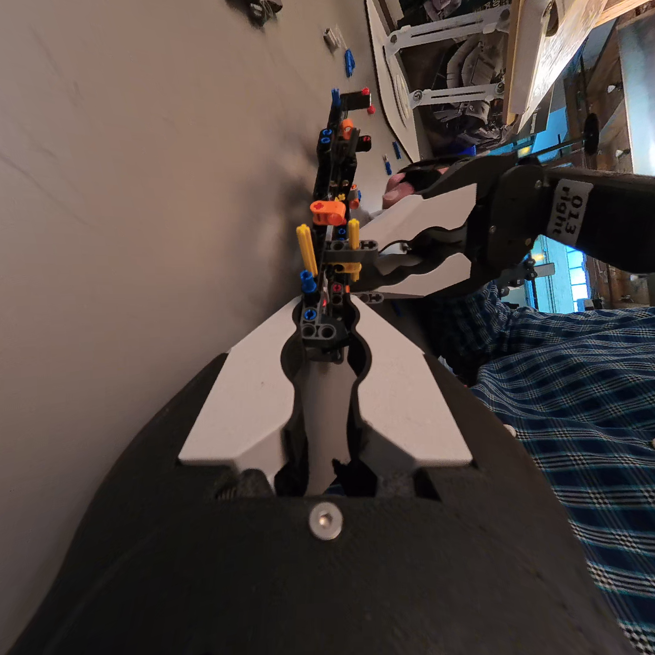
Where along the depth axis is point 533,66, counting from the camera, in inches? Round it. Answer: 14 in.
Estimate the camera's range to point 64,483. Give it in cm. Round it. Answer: 7 cm.
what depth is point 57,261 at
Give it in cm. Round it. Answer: 7 cm.
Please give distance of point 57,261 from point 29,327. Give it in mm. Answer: 18 mm.
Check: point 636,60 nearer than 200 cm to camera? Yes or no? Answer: No.
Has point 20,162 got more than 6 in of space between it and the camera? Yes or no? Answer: No.
